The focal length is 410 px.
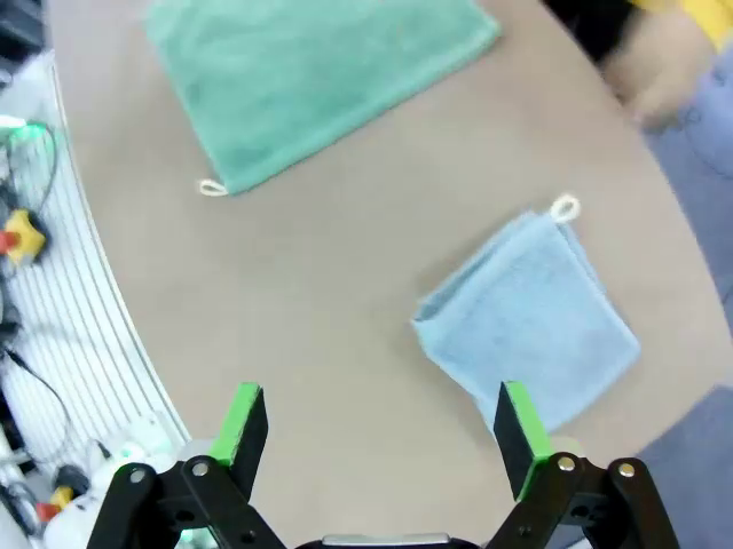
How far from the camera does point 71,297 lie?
586 mm

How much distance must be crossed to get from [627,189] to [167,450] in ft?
2.307

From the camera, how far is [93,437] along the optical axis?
0.582 metres

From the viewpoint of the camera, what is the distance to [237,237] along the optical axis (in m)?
0.409

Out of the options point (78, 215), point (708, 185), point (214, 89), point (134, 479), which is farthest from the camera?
point (708, 185)

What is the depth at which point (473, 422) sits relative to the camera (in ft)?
1.258

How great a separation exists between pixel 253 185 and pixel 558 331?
0.335 meters

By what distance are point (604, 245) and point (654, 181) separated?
102 millimetres

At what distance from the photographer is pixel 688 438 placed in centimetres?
108.6

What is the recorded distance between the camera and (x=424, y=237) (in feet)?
1.275

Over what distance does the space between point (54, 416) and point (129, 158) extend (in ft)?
1.758

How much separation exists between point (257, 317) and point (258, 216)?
0.334ft

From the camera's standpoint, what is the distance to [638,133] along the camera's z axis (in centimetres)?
36.7

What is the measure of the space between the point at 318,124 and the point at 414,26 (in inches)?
6.08

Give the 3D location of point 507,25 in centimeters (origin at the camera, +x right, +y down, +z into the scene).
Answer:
(15.5, -28.5, 38.1)

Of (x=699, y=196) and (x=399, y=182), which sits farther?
(x=699, y=196)

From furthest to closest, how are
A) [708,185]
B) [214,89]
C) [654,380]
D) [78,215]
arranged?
[708,185] > [78,215] > [214,89] > [654,380]

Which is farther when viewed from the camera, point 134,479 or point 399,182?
point 399,182

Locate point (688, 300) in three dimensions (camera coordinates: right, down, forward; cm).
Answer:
(35.2, 2.0, 35.9)

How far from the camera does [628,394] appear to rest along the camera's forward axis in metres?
0.366

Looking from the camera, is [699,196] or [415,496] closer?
[415,496]

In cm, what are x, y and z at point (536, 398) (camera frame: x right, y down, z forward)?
(16.4, 11.4, 37.0)

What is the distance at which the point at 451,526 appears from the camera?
386 millimetres
